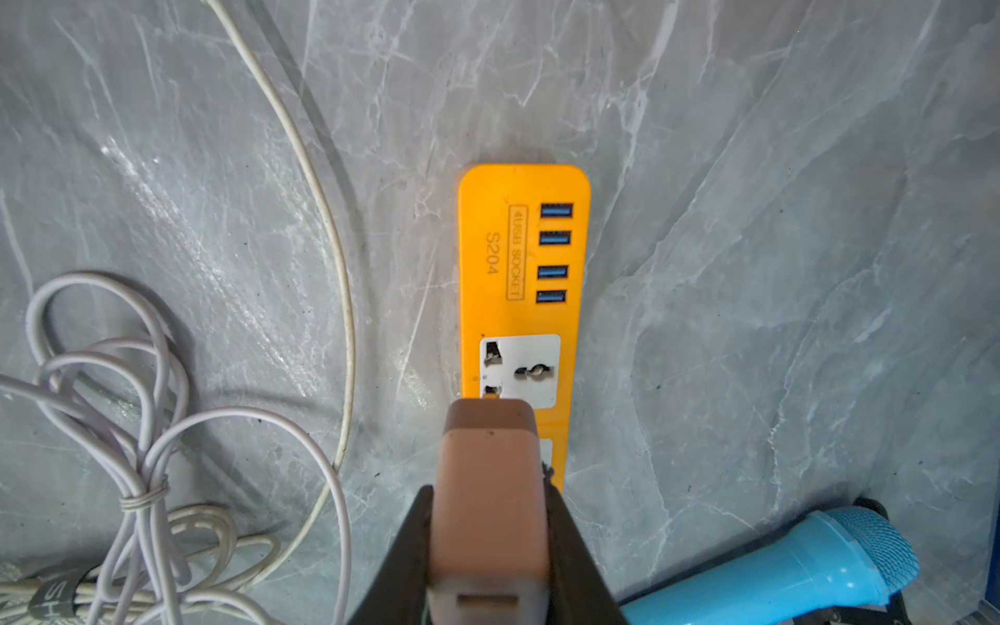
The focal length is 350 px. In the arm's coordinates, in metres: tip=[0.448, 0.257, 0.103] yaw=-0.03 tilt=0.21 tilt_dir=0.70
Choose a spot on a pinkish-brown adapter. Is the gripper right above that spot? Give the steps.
Pinkish-brown adapter: pixel (487, 475)
Going straight down, the gripper lands at: (491, 504)
Offset right in the picture ≈ -0.002 m
Offset up in the picture ≈ 0.015 m
Picture right, in the arm's axes = (cos(yaw), sin(yaw)) = (cos(-0.03), sin(-0.03)) = (1.000, -0.030)
Picture up, in the arm's axes = (-sin(yaw), cos(yaw)) = (0.030, 1.000)
Move = offset right × picture right + offset up × picture up = -0.002 × (1.000, -0.030) + 0.015 × (0.030, 1.000) = (-0.002, 0.015) m
New position = tip + move = (0.448, 0.257) + (-0.002, 0.015) = (0.446, 0.272) m
Distance to move = √((-0.002)² + 0.015²) = 0.015 m
Lined up (within 0.02 m)? 0.015 < 0.02, so yes
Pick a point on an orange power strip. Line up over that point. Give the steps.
Orange power strip: pixel (503, 243)
Going straight down, the gripper lands at: (491, 504)
Offset right in the picture ≈ 0.012 m
Offset up in the picture ≈ 0.057 m
Picture right, in the arm's axes = (cos(yaw), sin(yaw)) = (cos(-0.03), sin(-0.03)) = (1.000, -0.030)
Picture up, in the arm's axes = (-sin(yaw), cos(yaw)) = (0.030, 1.000)
Move = offset right × picture right + offset up × picture up = 0.012 × (1.000, -0.030) + 0.057 × (0.030, 1.000) = (0.014, 0.057) m
New position = tip + move = (0.448, 0.257) + (0.014, 0.057) = (0.462, 0.314) m
Distance to move = √(0.014² + 0.057²) = 0.059 m
Lined up before the move (within 0.02 m)? 0.059 ≥ 0.02, so no
